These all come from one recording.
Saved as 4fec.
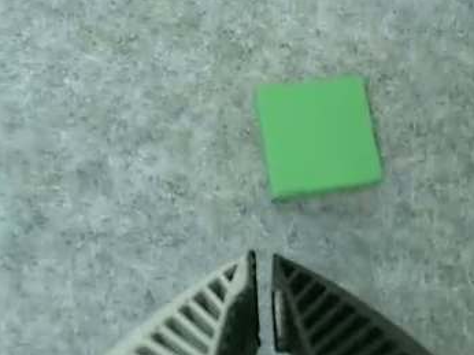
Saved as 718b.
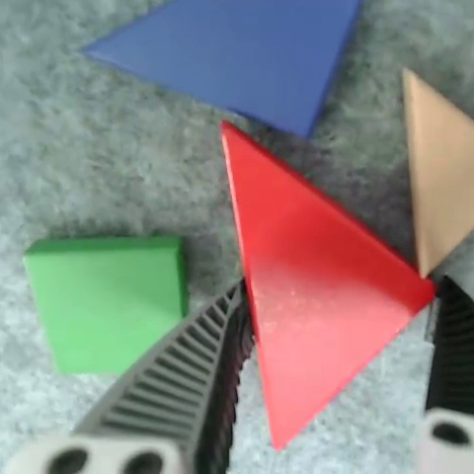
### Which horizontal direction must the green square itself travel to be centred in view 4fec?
left

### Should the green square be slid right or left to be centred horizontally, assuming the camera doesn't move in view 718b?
right

